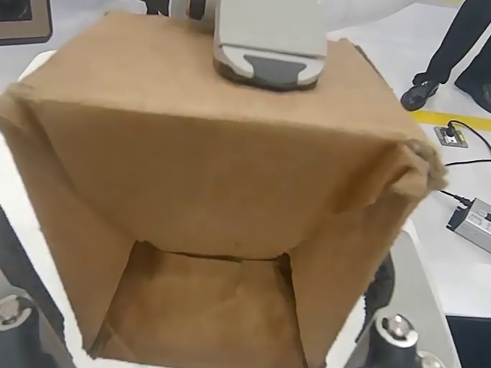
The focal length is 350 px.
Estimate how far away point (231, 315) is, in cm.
10.0
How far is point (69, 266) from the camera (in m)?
0.079
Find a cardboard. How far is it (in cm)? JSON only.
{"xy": [218, 225], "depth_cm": 7.2}
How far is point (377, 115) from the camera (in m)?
0.057
